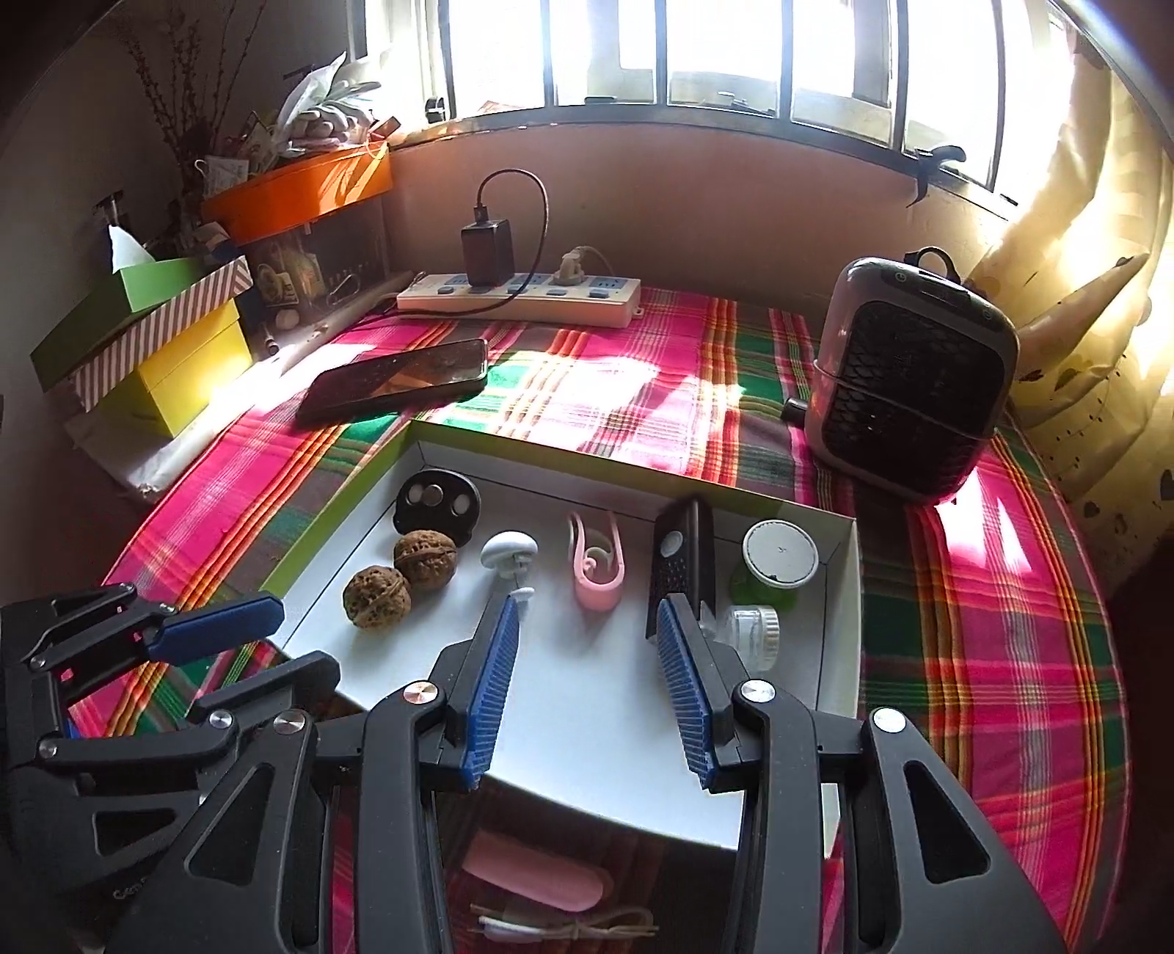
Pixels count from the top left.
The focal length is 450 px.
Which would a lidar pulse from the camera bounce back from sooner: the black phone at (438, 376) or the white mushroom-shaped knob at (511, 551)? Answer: the white mushroom-shaped knob
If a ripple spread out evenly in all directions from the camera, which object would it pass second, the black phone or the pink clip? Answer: the black phone
